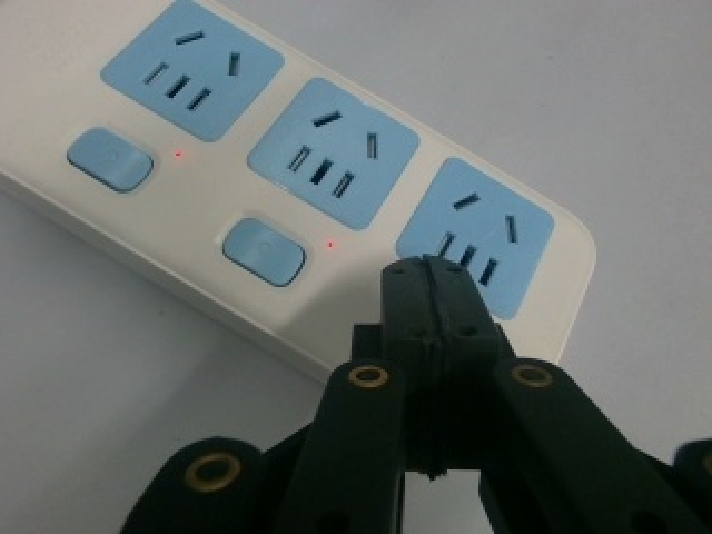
Prompt: To group a napkin with the power strip, which side of the photo, left or right, should it be placed on?
Response: left

Prompt: Which direction, left or right, would a camera pan that heads away from the power strip?
Response: right

